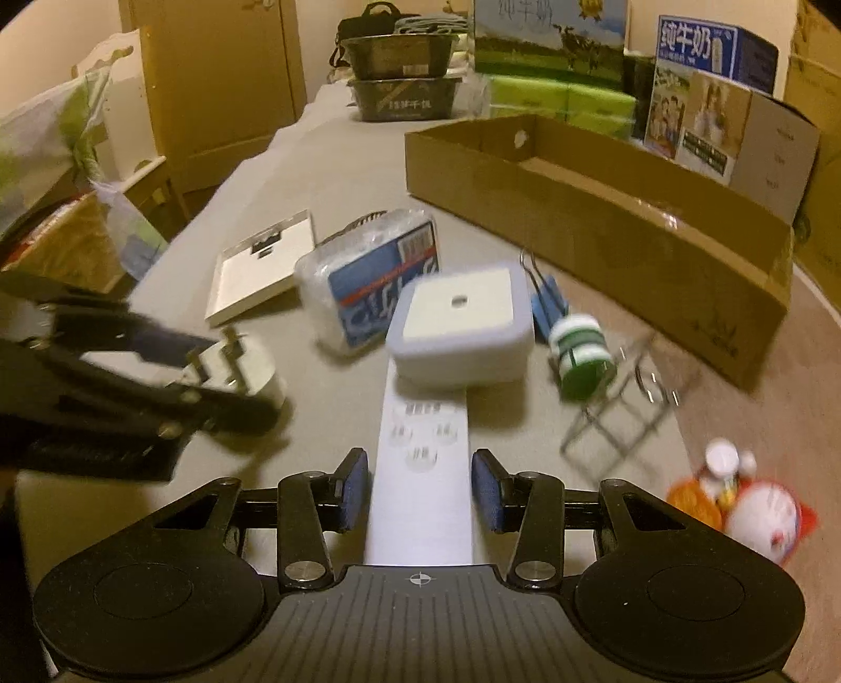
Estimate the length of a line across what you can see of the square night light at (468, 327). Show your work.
Actual span ≈ 5.6 cm
Opposite edges: (388, 337), (532, 320)
Span in the image = √((532 - 388)² + (337 - 320)²) = 145 px
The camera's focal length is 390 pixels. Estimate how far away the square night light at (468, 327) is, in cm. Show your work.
Distance = focal length · actual span / span in the image = 390 · 5.6 / 145 = 15.1 cm
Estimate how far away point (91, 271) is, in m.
0.489
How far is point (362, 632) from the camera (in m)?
0.045
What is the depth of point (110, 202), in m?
0.521
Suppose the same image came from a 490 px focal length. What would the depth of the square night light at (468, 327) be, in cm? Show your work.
Distance = focal length · actual span / span in the image = 490 · 5.6 / 145 = 18.9 cm
